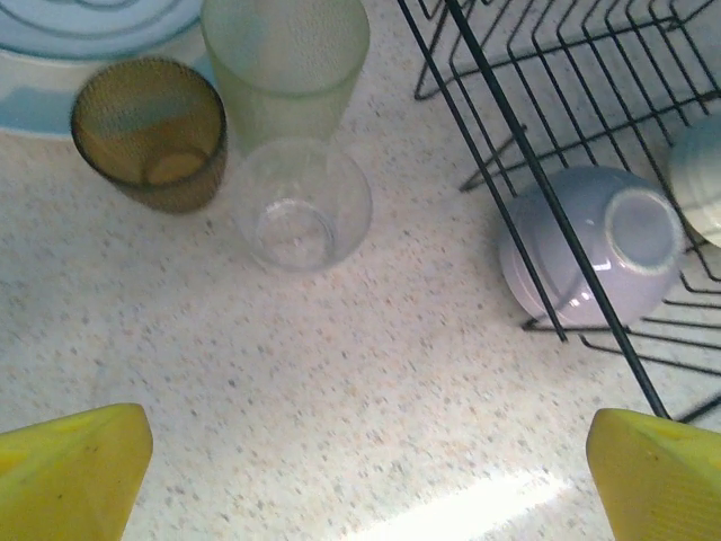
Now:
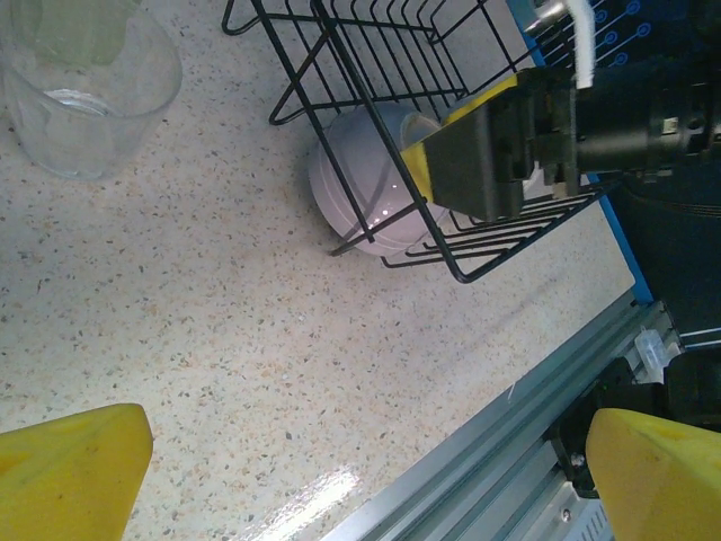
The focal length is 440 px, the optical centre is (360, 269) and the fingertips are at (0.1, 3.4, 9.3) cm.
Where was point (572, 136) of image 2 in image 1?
out of view
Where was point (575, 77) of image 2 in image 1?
out of view
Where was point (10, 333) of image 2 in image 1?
[254, 413]
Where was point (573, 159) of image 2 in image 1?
out of view
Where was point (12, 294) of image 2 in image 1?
[255, 381]
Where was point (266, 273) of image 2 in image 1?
[453, 351]
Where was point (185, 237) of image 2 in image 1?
[380, 321]
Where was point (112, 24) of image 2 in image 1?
[315, 160]
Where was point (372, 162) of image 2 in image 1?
[566, 254]
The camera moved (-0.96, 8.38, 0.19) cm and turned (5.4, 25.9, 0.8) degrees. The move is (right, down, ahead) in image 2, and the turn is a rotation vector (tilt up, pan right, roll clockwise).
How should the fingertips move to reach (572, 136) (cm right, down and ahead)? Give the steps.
Match in image 1: out of view, so can't triangulate
Depth ≈ 21.0 cm
Right of the camera = (x − centre x) × depth ÷ focal length = (572 − 360) × 21.0 ÷ 440 = 10.1 cm
Down from the camera = (y − centre y) × depth ÷ focal length = (136 − 269) × 21.0 ÷ 440 = -6.3 cm
Offset = (right, down, depth) − fingertips = (10.1, -6.3, 21.0) − (0.1, 3.4, 9.3) = (10.0, -9.7, 11.7) cm
Between the fingers? no
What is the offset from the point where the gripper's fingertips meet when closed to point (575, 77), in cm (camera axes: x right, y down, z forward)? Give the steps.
Match in image 1: out of view, so can't triangulate
Depth ≈ 22.4 cm
Right of the camera ≈ 11.1 cm
Down from the camera ≈ -9.9 cm
Offset = (right, down, depth) − fingertips = (11.1, -9.9, 22.4) − (0.1, 3.4, 9.3) = (11.0, -13.3, 13.1) cm
Between the fingers? no
